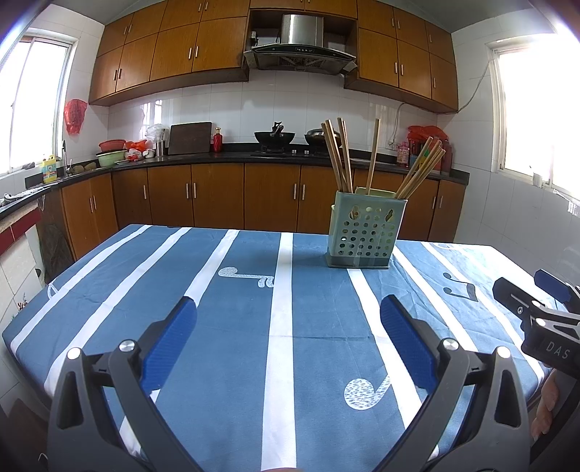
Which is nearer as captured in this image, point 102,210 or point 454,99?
point 102,210

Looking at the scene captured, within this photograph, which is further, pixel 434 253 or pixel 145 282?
pixel 434 253

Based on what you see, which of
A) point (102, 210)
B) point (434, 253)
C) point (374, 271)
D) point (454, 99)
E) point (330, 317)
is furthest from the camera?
point (454, 99)

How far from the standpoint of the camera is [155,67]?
119.5 cm

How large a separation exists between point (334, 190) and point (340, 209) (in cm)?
120.5

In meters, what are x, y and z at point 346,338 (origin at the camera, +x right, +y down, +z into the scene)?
(0.071, 0.125, 0.250)

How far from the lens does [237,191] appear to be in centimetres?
147.6

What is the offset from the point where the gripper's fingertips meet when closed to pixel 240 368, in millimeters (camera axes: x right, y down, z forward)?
(-51, 103, 71)

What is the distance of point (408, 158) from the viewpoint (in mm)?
1865

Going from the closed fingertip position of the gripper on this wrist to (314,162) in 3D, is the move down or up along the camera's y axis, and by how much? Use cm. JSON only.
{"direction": "up", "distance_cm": 53.1}

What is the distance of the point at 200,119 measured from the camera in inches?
69.00

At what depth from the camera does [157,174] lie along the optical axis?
1.377m

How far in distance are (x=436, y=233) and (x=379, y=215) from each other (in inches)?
69.42

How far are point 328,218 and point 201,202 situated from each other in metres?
0.923

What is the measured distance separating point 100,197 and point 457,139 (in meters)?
3.187

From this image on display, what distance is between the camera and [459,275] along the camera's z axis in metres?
0.394

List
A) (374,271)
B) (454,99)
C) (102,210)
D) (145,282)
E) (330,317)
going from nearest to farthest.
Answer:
(330,317) → (145,282) → (374,271) → (102,210) → (454,99)

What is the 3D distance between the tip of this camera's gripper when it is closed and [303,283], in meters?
0.234

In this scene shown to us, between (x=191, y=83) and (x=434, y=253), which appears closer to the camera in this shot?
(x=434, y=253)

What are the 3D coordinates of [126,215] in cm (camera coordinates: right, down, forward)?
(-134.3, -17.7, 147.5)

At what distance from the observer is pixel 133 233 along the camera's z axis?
1.584 ft

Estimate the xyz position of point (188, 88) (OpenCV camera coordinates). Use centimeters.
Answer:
(-96.6, -141.6, 161.9)

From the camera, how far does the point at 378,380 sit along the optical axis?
0.187m

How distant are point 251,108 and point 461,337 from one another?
6.864 feet

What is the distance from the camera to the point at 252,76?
1.633 meters

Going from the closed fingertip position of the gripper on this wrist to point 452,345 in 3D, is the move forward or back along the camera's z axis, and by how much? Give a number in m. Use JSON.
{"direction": "back", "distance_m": 0.071}

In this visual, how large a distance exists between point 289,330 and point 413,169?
320 mm
